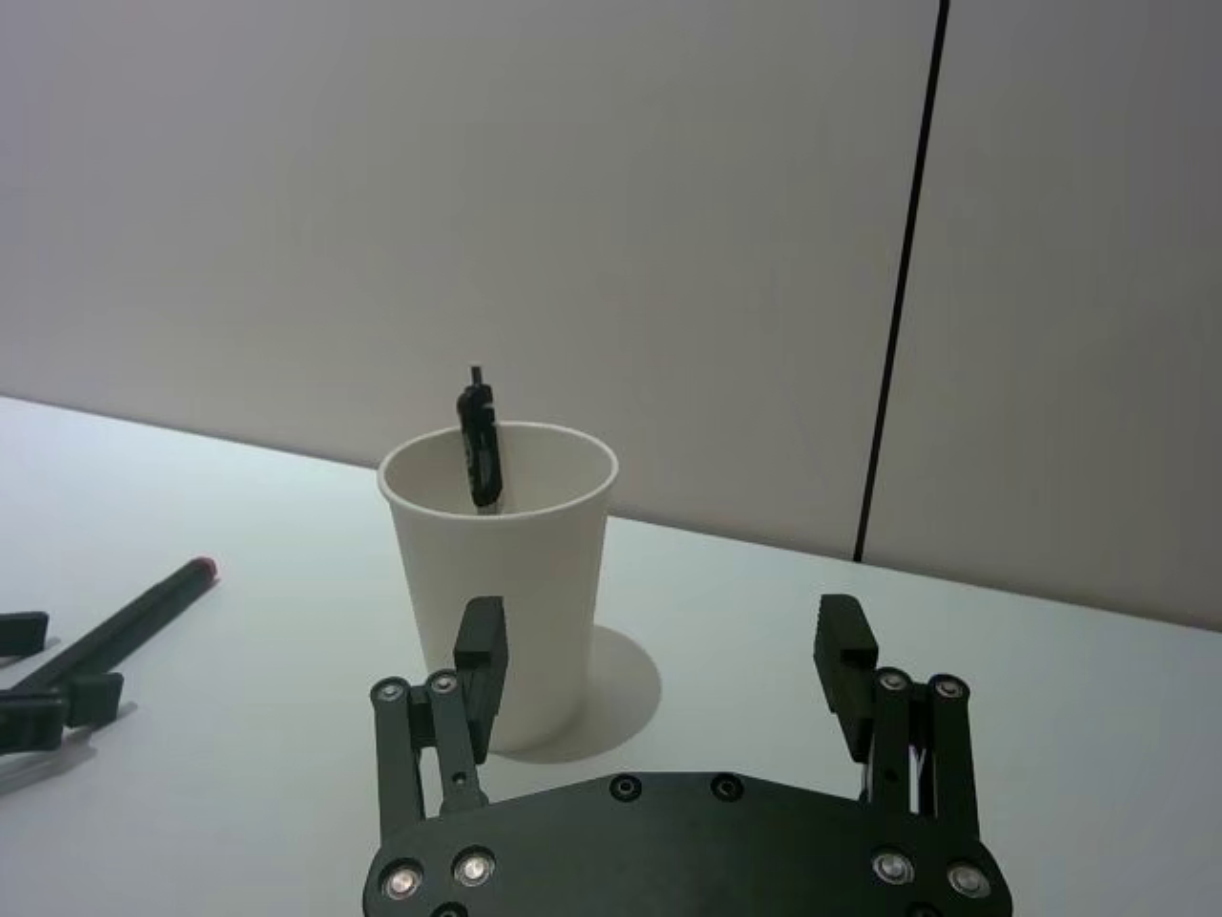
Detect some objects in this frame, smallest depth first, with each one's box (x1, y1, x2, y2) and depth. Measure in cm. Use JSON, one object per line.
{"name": "white paper cup", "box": [378, 422, 619, 751], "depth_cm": 25.3}
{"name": "black pen", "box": [0, 558, 216, 755], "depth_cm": 29.2}
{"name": "black pen", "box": [456, 365, 502, 516], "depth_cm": 30.6}

